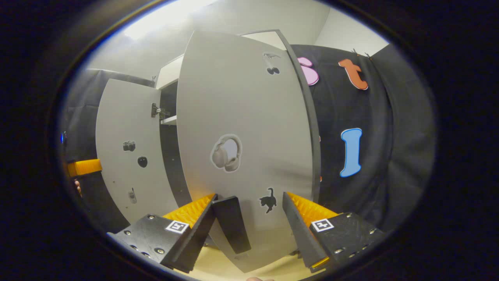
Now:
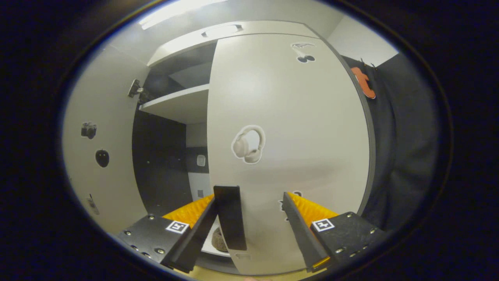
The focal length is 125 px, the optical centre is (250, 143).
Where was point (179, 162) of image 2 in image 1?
hidden
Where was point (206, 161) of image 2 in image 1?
hidden
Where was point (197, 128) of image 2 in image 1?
hidden
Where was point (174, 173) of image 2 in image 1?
hidden
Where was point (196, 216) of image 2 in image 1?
on the gripper
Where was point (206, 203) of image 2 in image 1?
on the gripper
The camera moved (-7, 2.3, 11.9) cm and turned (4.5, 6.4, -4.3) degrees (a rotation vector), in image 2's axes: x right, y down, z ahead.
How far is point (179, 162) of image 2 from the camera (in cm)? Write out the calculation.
Same point in image 1: hidden, so can't triangulate
Depth by eye: about 43.2 cm
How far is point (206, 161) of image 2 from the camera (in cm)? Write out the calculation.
Same point in image 1: hidden, so can't triangulate
Depth by eye: about 49.7 cm
